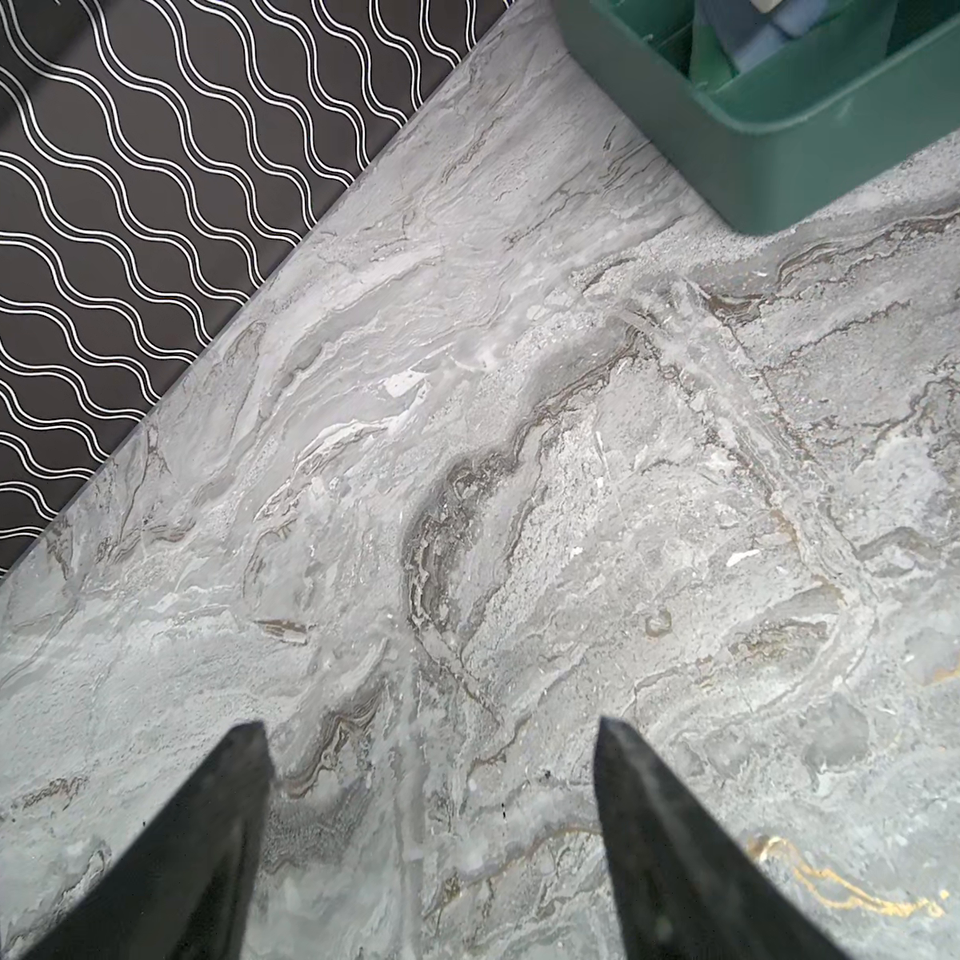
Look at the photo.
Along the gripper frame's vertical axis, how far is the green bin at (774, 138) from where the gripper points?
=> 9.8 cm up
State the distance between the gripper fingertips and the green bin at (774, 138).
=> 31.1 cm
